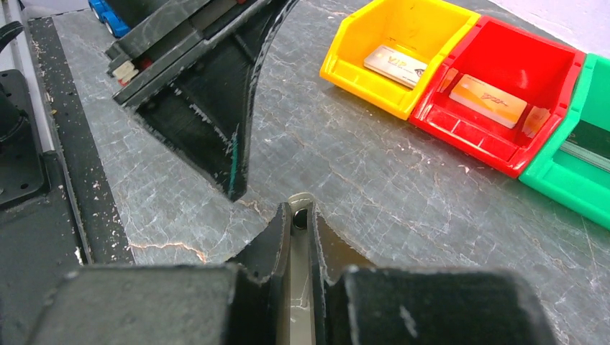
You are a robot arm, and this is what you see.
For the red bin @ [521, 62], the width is 11.8 centimeters.
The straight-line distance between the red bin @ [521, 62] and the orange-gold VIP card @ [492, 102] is 5.8 centimeters.
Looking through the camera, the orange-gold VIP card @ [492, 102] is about 39.1 centimeters away.
